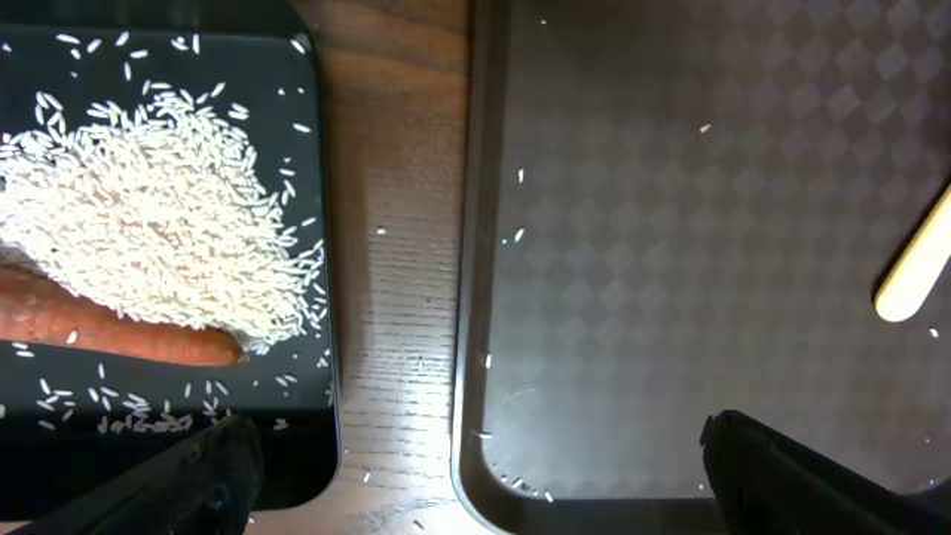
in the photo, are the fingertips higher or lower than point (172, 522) In the photo, the fingertips appear higher than point (172, 522).
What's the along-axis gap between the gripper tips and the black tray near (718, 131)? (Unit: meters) Roughly 0.136 m ahead of the tips.
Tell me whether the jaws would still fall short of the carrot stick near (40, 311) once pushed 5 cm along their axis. yes
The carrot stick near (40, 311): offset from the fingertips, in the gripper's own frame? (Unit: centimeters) Go 16.2 cm to the left, 2.0 cm down and 8.1 cm forward.
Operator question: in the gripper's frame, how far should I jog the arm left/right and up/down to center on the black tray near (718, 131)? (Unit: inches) To center the black tray near (718, 131) on the tool axis, the gripper moves 4.0 in to the right and 1.4 in up.
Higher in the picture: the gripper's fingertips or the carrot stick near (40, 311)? The carrot stick near (40, 311) is higher in the picture.
